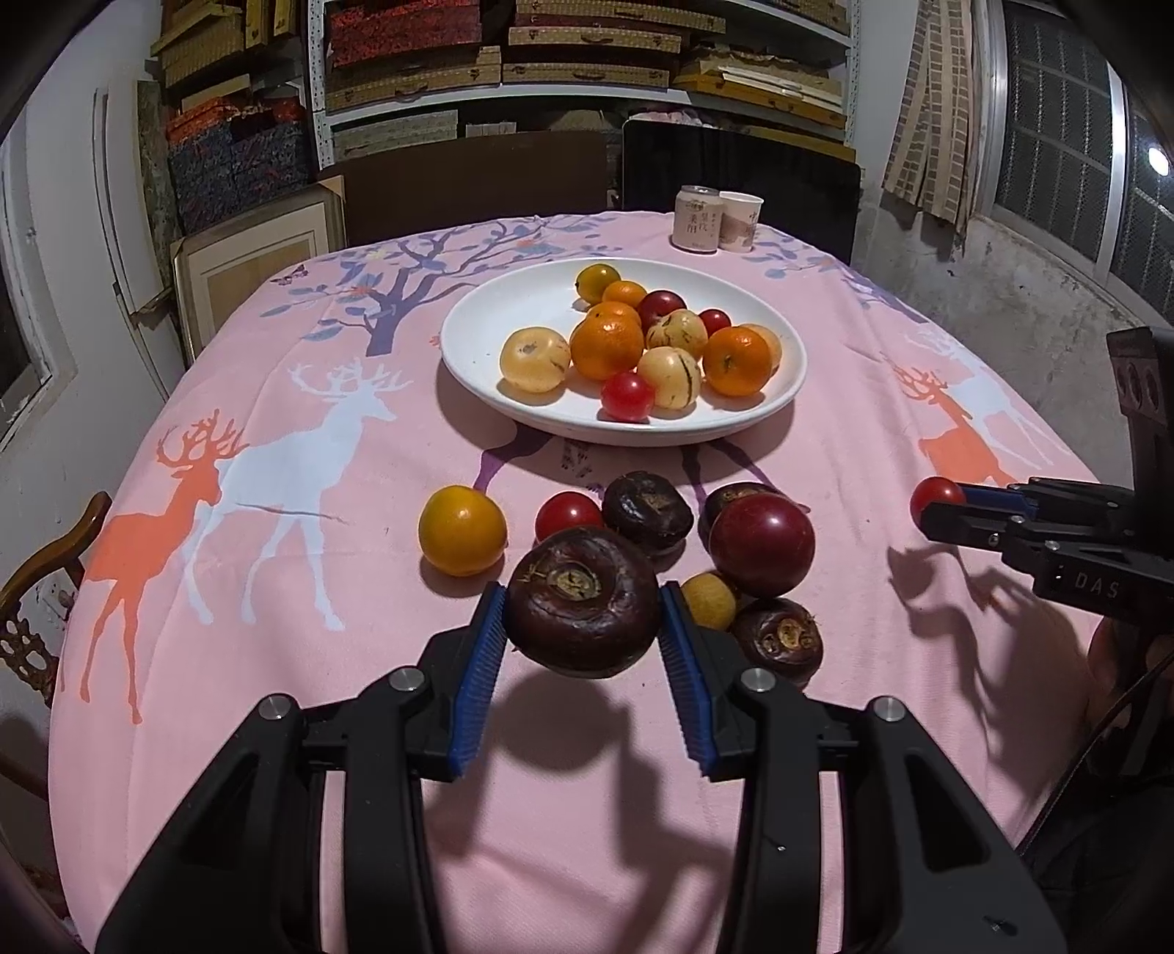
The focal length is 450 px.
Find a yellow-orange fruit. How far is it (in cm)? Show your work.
Pixel: (461, 530)
Opposite edges: (462, 485), (462, 577)
Apparent size = 577 - 485 = 92 px
Real size ≈ 3.8 cm
Distance from the camera = focal length × real size / apparent size = 450 × 3.8 / 92 = 18.6 cm
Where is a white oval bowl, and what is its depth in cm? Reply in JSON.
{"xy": [485, 331], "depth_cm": 32.4}
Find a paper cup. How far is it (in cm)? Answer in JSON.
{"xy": [739, 220], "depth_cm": 52.6}
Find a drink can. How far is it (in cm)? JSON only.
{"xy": [695, 218], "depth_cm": 51.0}
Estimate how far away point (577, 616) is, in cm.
10.6
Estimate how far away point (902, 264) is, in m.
1.27
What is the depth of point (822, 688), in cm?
15.1
